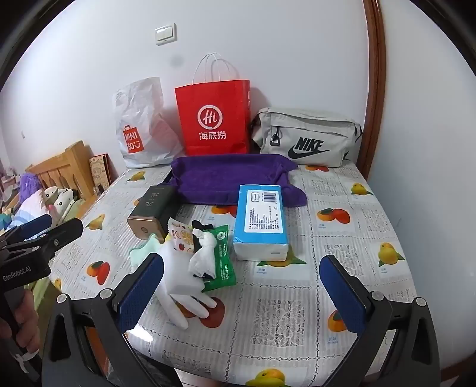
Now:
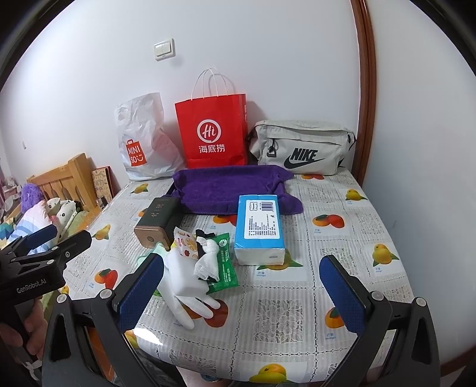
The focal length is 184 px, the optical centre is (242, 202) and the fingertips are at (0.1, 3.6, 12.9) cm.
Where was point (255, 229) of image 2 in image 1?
[256, 222]
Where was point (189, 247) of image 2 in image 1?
[184, 240]
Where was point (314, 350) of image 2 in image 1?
[315, 355]
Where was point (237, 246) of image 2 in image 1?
[237, 241]
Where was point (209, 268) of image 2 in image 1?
[206, 264]
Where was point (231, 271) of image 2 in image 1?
[229, 268]
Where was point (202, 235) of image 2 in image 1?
[199, 227]
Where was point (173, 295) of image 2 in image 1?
[166, 292]
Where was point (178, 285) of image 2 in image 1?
[172, 282]
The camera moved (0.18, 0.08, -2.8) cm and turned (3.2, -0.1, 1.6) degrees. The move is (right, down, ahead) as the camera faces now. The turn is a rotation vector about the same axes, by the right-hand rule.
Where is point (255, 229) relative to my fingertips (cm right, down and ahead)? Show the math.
In image 1: (256, 222)
Lens distortion: small
With the camera's turn undone = (256, 222) rotated by (-3.2, 0.1, -1.6) degrees = (257, 232)
Shift in y = 232 - 229 = 3 px, too small to triangulate
Depth ~ 33.6 cm
Right of the camera = (x - centre x) * depth / focal length = (255 - 242) * 33.6 / 184 = 2.4 cm
Down from the camera = (y - centre y) * depth / focal length = (229 - 202) * 33.6 / 184 = 4.9 cm
From the fingertips = (right, down, depth) - fingertips = (2.4, 4.9, 33.6) - (0.1, 3.6, 12.9) = (2.3, 1.3, 20.7) cm
Between the fingers? no
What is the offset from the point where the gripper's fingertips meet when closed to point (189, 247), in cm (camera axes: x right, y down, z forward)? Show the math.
In image 1: (184, 240)
Lens distortion: small
With the camera's turn undone = (184, 240) rotated by (-3.2, 0.1, -1.6) degrees = (185, 252)
Shift in y = 252 - 247 = 5 px, too small to triangulate
Depth ~ 30.9 cm
Right of the camera ~ -9.4 cm
Down from the camera ~ 7.9 cm
From the fingertips = (right, down, depth) - fingertips = (-9.4, 7.9, 30.9) - (0.1, 3.6, 12.9) = (-9.5, 4.3, 18.0) cm
Between the fingers? no
